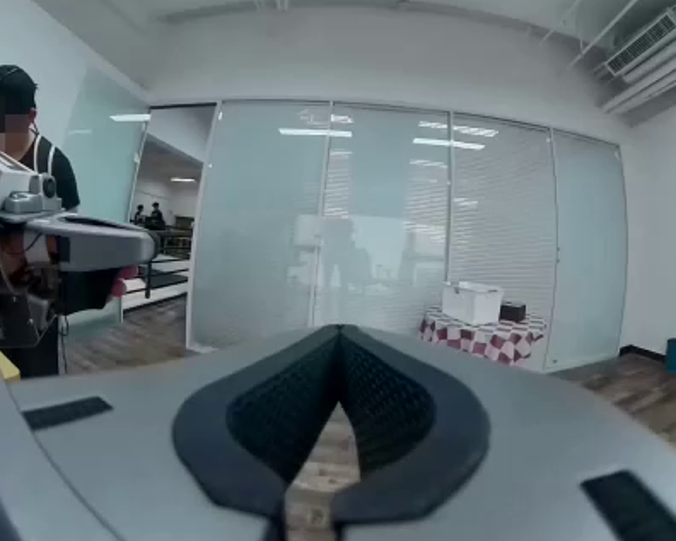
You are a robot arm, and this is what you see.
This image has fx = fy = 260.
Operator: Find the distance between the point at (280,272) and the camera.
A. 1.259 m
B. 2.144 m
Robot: B.
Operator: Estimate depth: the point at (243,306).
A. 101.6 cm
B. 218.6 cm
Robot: B.
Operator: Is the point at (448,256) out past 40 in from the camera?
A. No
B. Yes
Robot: B.
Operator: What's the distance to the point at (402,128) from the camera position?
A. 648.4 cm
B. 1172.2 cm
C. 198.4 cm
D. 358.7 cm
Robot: C.
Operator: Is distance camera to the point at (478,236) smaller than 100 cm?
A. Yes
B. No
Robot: B.
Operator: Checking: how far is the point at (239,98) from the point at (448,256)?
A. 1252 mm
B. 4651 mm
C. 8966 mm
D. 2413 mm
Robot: D.
